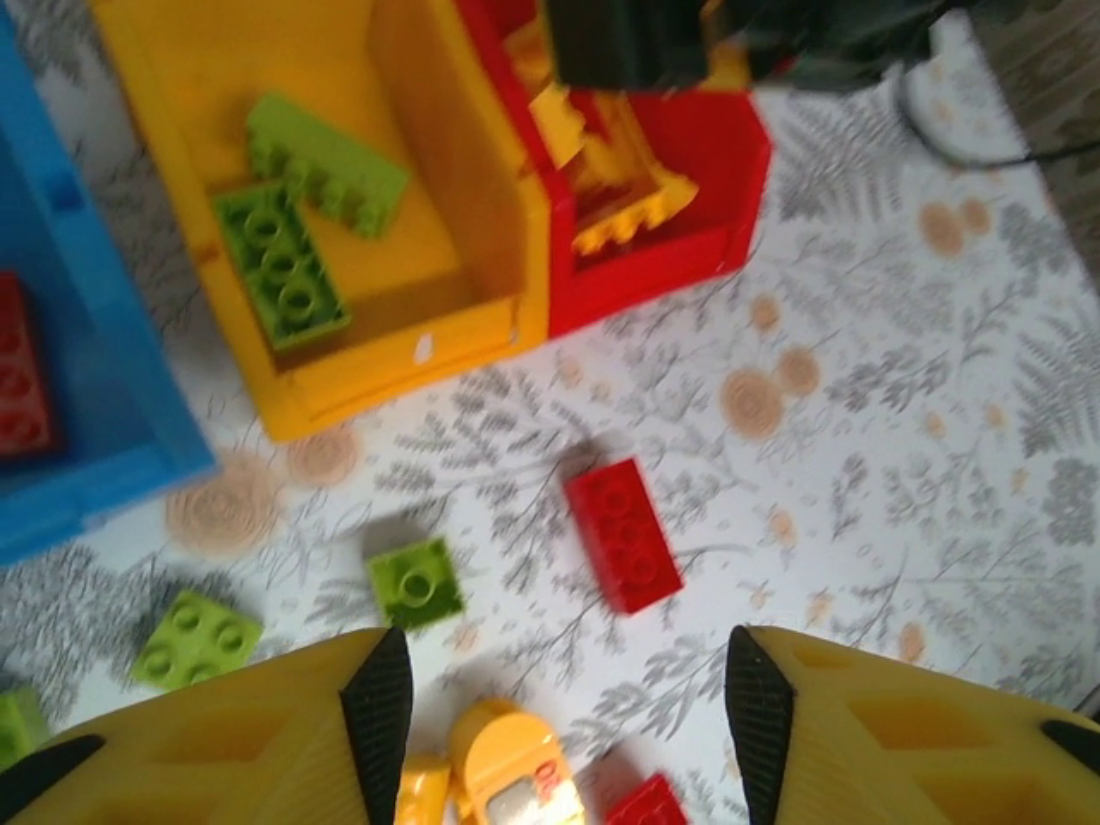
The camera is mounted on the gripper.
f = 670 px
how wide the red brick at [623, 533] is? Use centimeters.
3.6 centimeters
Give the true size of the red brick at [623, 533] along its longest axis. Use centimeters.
6.5 centimeters
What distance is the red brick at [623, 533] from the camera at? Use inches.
11.7 inches
